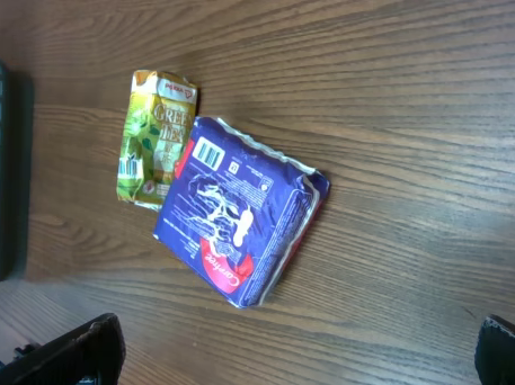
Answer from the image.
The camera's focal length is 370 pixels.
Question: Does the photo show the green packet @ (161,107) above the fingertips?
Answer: Yes.

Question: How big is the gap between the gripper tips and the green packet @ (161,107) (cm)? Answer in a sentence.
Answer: I estimate 32.4 cm.

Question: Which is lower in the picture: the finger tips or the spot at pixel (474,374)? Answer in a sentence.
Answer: In the picture, the spot at pixel (474,374) appears lower than the finger tips.

